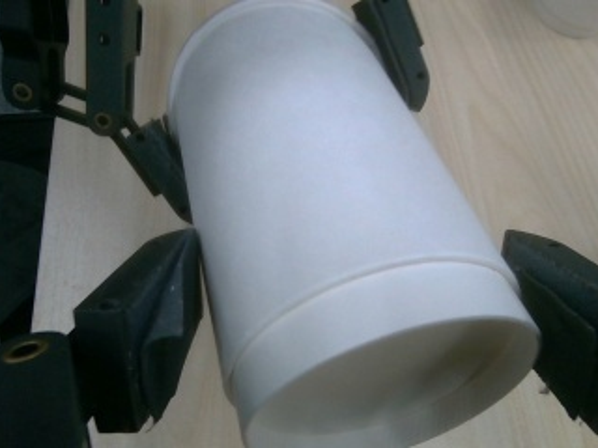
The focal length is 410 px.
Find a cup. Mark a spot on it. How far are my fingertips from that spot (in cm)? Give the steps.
Where the fingertips would meet: at (341, 247), depth ≈ 11.2 cm
Cup: at (378, 333), depth ≈ 5.6 cm
Ahead = object depth − fingertip depth = 5.6 − 11.2 = -5.6 cm
Right of the fingertips ≈ 0.1 cm
Down from the fingertips ≈ 0.8 cm
Distance = √(ahead² + right² + down²) = √((-5.6)² + 0.1² + 0.8²) = 5.7 cm
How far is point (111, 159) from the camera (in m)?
0.21
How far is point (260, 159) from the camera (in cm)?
9.5
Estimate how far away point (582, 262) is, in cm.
7.8
